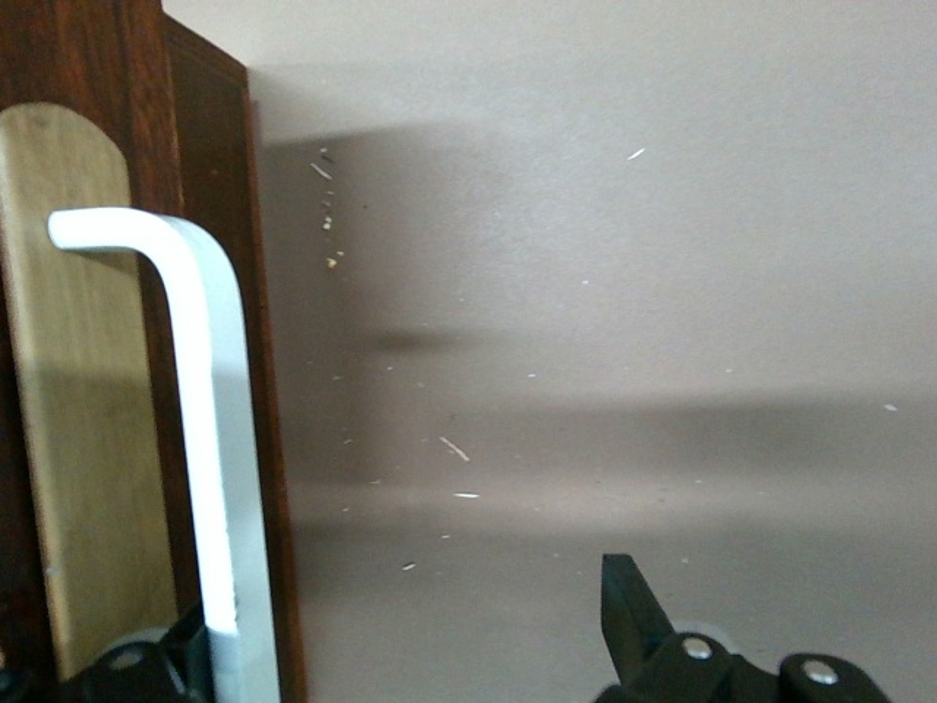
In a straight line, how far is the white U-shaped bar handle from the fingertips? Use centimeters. 10.5 centimeters
